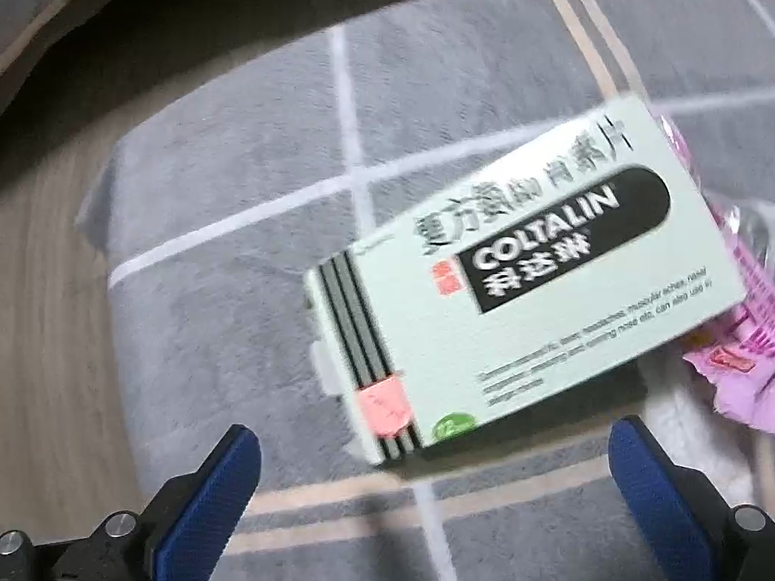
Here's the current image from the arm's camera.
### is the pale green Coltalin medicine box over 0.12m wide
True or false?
false

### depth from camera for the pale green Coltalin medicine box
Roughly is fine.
0.12m

